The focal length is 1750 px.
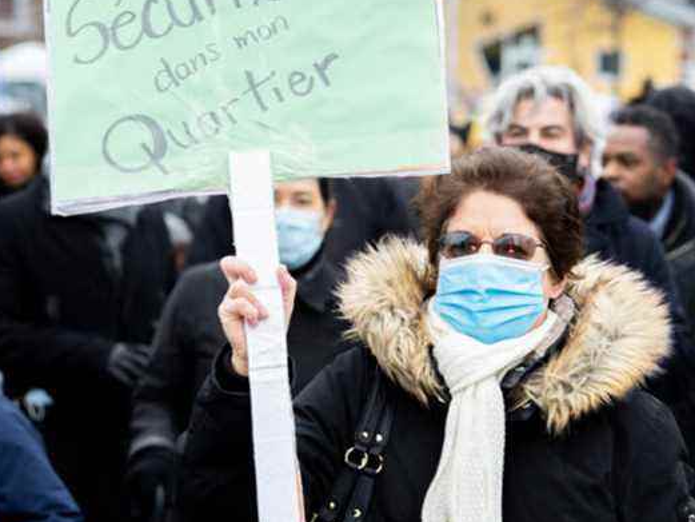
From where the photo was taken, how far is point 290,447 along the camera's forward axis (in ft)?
10.2

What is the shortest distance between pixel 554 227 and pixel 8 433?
1.74 m

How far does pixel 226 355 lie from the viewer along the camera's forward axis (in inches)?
128

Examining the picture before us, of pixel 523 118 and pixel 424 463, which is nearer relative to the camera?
pixel 424 463

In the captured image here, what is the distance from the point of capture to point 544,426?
3.31 meters

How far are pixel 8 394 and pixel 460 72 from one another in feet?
166

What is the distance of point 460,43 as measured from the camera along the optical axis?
56.0 m

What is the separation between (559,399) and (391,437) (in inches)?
12.8

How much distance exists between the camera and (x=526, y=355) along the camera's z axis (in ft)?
11.1

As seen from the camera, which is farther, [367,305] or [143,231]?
[143,231]

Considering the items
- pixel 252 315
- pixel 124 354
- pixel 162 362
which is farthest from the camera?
pixel 124 354

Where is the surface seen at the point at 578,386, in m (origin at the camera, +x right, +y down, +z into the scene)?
(0.43, 0.24, 3.29)

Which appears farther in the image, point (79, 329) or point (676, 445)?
point (79, 329)

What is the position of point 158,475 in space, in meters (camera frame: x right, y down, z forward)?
(-0.57, 0.65, 5.26)

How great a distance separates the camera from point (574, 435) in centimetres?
334

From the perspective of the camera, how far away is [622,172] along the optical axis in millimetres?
6698

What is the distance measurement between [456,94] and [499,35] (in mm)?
22995

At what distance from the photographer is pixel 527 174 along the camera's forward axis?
3505 mm

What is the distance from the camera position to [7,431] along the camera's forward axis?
455 cm

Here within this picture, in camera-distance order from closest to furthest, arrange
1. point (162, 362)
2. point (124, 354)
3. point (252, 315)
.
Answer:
point (252, 315), point (162, 362), point (124, 354)

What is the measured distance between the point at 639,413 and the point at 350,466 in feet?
1.89

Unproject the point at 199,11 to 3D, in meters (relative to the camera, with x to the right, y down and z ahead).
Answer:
(-0.28, -0.48, 3.34)

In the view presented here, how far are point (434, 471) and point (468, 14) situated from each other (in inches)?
2065
